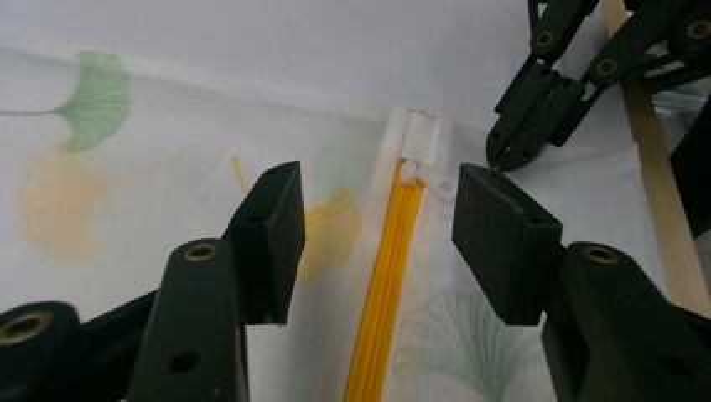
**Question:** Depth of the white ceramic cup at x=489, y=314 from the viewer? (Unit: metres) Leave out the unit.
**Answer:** Not in view

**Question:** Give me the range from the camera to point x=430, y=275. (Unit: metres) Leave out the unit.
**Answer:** 0.133

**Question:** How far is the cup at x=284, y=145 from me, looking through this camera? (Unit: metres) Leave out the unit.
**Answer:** No cup in view

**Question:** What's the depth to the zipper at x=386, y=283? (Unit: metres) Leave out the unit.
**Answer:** 0.131

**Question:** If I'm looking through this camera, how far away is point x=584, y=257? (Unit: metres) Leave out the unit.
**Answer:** 0.065

